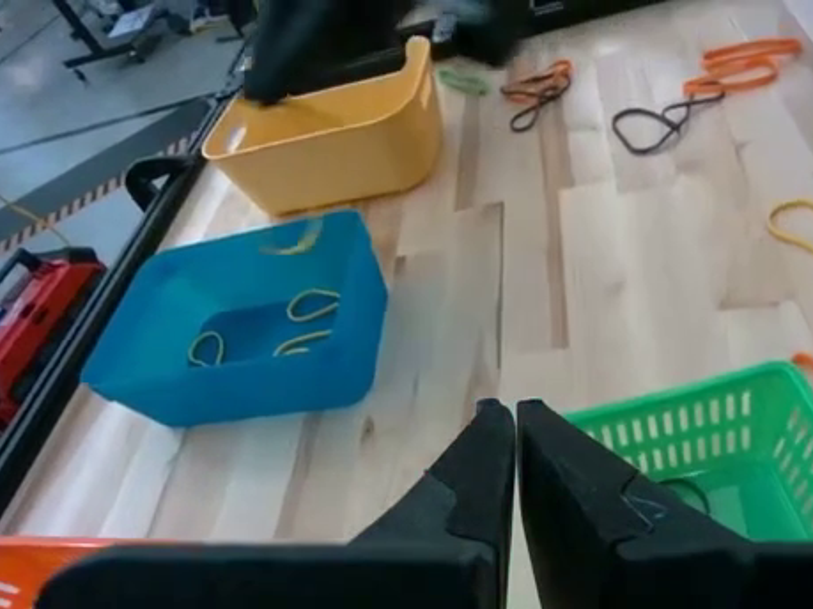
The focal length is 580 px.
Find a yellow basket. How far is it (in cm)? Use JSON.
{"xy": [337, 147], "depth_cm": 46.6}
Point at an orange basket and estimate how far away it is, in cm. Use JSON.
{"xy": [18, 563], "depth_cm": 31.1}
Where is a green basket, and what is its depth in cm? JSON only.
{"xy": [734, 432], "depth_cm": 26.5}
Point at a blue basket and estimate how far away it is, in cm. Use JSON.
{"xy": [218, 285], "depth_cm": 45.4}
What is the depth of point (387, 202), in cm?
50.7
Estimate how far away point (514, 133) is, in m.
0.518
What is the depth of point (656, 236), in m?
0.390
